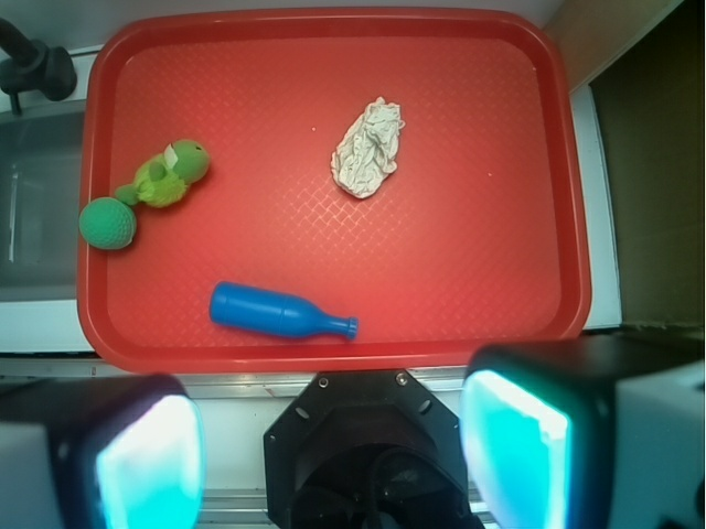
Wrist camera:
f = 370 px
How far into the scene is point (256, 56), counting from the camera, in cm? Roughly is fine. Return JSON. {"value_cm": 31}
Quick one: depth of point (96, 183), in cm? Roughly is fine. Return JSON. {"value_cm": 30}
What distance is the white paper at (370, 148) from the camera at, in cm? Roughly is fine. Return JSON. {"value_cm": 30}
The white paper at (370, 148) is how far from the tray at (485, 241), in cm? Roughly is fine. Return JSON. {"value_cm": 12}
From point (357, 40), how far is point (399, 349), in cm? Roughly is fine. Return JSON. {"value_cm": 27}
Tell me if point (184, 85) is nearer to the camera than 10 cm. Return JSON. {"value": false}
What's the distance to the tray at (485, 241) from the camera position, in cm? Roughly is fine. Return JSON. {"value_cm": 30}
How far is point (286, 50) to point (473, 308), in cm? Roughly is fine. Return JSON. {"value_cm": 28}
